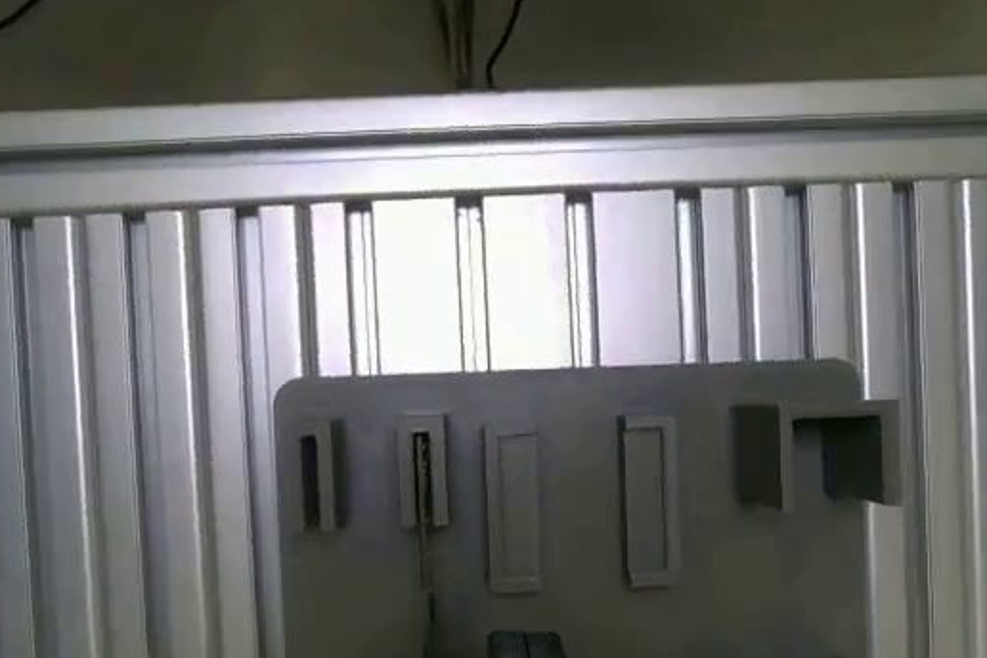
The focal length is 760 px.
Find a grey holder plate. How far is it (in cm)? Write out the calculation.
Location: (662, 515)
Edges: (284, 564), (863, 544)
Apparent size = √((863 − 284)² + (564 − 544)²) = 579 px
True size ≈ 20.7 cm
Depth = focal length × true size / apparent size = 760 × 20.7 / 579 = 27.2 cm
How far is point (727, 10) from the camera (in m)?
1.058
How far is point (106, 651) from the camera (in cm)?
26.8
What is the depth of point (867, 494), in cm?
24.1
